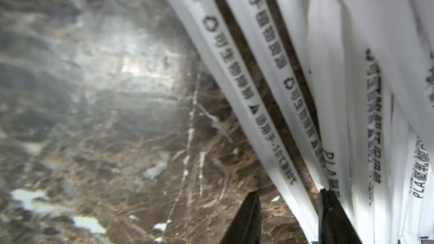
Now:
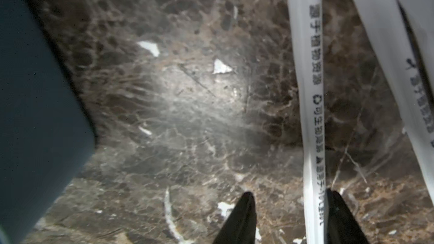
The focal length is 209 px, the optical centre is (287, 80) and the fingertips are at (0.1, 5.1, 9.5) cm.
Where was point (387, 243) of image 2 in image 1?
[271, 212]
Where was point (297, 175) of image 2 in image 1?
[131, 140]
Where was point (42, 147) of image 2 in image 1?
out of view
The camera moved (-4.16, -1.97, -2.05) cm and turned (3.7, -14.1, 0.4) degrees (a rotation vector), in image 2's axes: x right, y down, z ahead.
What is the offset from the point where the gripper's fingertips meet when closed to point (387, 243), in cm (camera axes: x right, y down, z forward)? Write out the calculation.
In image 1: (271, 212)
Lens distortion: small
Without the rotation = (271, 212) rotated by (-3.7, 14.1, -0.4) degrees = (324, 233)
Disparity in x = 324 − 387 = -63 px
Pixels from centre = 324 − 287 = 37 px
Depth = (focal length × move right − pixels from centre × move ahead) ÷ disparity = (209 × (-4.16) − 37 × (-2.05)) ÷ (-63) = (-869.44 − (-75.85)) ÷ (-63) = -793.59 ÷ (-63) = 12.6 cm
Right of the camera ≈ 6.0 cm
Down from the camera ≈ 9.2 cm
From the fingertips = (right, down, depth) − fingertips = (6.0, 9.2, 12.6) − (0.1, 5.1, 9.5) = (5.9, 4.1, 3.1) cm
Between the fingers? no
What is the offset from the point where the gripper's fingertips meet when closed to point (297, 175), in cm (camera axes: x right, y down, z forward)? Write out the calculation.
In image 1: (131, 140)
Lens distortion: small
Without the rotation = (131, 140) rotated by (-3.7, 14.1, -0.4) degrees = (198, 147)
Disparity in x = 198 − 297 = -99 px
Pixels from centre = 198 − 287 = -89 px
Depth = (focal length × move right − pixels from centre × move ahead) ÷ disparity = (209 × (-4.16) − (-89) × (-2.05)) ÷ (-99) = (-869.44 − 182.45) ÷ (-99) = -1051.89 ÷ (-99) = 10.6 cm
Right of the camera ≈ 0.5 cm
Down from the camera ≈ 4.5 cm
From the fingertips = (right, down, depth) − fingertips = (0.5, 4.5, 10.6) − (0.1, 5.1, 9.5) = (0.4, -0.6, 1.1) cm
Between the fingers? maybe
